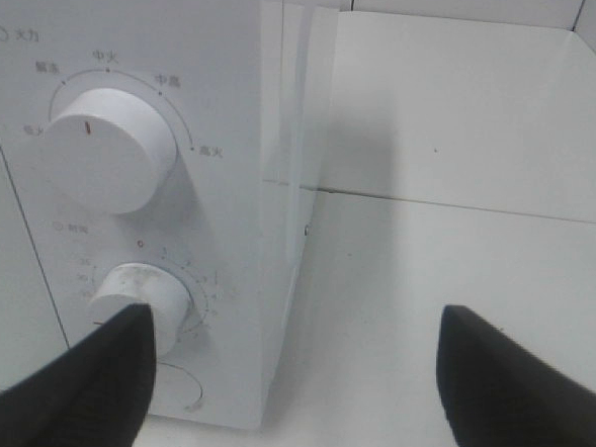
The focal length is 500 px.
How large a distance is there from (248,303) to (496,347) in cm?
12.4

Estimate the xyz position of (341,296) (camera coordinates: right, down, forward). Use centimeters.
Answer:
(3.1, 5.3, 36.5)

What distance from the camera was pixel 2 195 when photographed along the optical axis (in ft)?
0.630

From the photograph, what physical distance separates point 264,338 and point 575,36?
0.884 metres

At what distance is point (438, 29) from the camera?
86.7cm

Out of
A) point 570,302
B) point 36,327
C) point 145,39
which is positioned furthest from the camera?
point 570,302

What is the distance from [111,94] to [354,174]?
0.356 m

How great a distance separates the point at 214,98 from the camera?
153mm

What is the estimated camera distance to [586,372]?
0.325 meters

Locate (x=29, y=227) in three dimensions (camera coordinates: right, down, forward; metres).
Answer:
(-0.105, 0.001, 0.200)

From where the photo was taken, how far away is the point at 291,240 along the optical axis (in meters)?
0.291

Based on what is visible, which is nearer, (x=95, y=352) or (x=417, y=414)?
(x=95, y=352)

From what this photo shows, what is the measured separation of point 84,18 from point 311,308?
25.1 cm

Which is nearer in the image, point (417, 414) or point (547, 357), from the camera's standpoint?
point (417, 414)

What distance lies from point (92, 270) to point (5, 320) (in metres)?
0.065

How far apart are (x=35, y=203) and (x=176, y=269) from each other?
0.188ft

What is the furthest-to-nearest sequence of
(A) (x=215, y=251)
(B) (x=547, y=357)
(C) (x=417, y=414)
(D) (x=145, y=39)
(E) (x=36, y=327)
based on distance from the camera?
1. (B) (x=547, y=357)
2. (C) (x=417, y=414)
3. (E) (x=36, y=327)
4. (A) (x=215, y=251)
5. (D) (x=145, y=39)

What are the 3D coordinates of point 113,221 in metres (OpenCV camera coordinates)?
(-0.069, -0.001, 0.190)

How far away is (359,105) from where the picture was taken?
2.019 feet

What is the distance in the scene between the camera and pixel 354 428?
0.285 meters

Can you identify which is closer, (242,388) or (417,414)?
(242,388)

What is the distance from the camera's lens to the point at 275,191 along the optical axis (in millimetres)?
205

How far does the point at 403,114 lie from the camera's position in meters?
0.601
